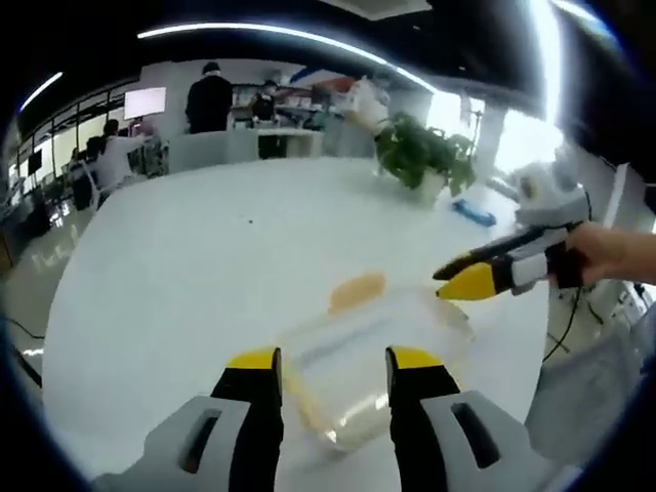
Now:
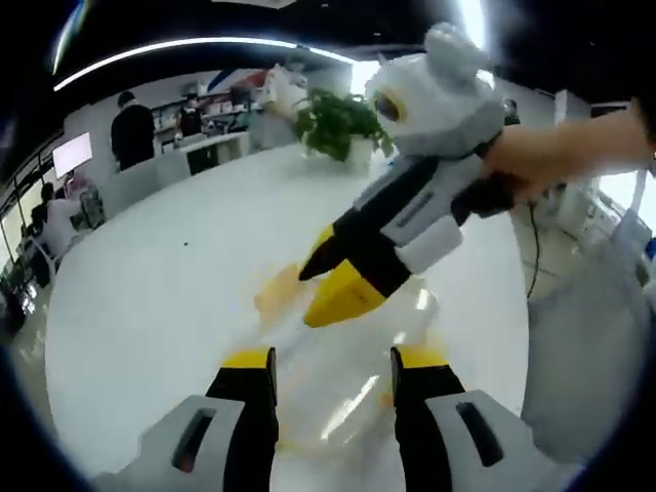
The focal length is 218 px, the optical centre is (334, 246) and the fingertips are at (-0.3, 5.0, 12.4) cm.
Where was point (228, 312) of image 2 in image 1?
[278, 301]
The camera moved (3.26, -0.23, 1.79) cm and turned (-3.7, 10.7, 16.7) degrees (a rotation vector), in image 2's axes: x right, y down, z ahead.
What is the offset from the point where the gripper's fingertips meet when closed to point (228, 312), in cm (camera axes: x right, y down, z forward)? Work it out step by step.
Match in image 1: (278, 301)
Lens distortion: too large to triangulate
Estimated depth ≈ 25.5 cm
Right of the camera ≈ -14.1 cm
Down from the camera ≈ 8.7 cm
Offset = (right, down, depth) − fingertips = (-14.1, 8.7, 25.5) − (-0.3, 5.0, 12.4) = (-13.8, 3.7, 13.1) cm
Between the fingers? no
